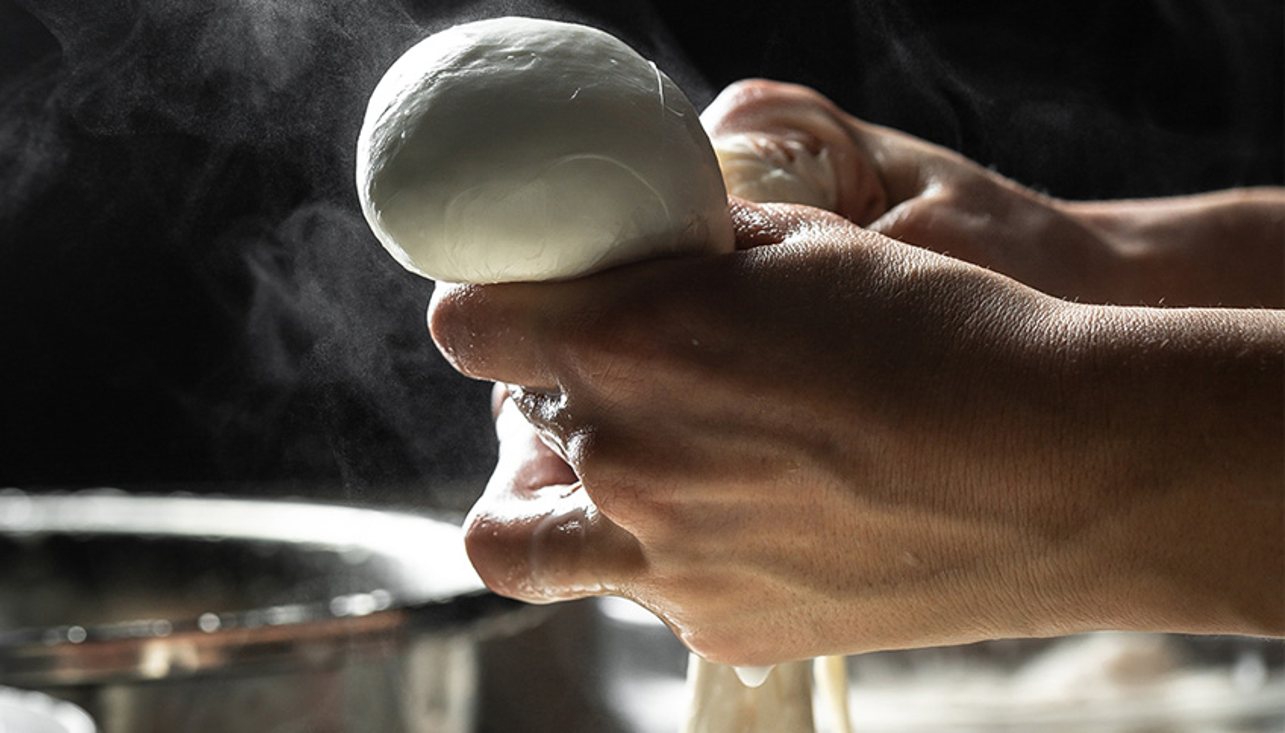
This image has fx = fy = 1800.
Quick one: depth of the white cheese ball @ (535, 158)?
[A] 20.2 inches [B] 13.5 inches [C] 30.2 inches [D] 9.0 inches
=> B
